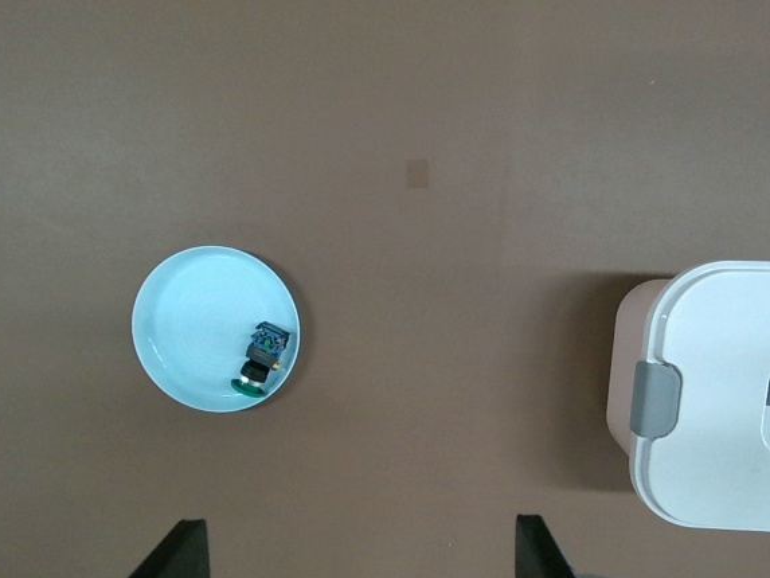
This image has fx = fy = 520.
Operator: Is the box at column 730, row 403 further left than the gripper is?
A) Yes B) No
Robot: B)
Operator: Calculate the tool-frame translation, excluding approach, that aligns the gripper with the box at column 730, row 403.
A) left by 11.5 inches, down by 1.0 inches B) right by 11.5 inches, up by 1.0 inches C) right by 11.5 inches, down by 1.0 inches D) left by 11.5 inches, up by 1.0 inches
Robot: C)
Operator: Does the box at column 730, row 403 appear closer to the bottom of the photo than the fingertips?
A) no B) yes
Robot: A)
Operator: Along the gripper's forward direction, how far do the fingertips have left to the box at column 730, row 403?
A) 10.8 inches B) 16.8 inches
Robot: A)
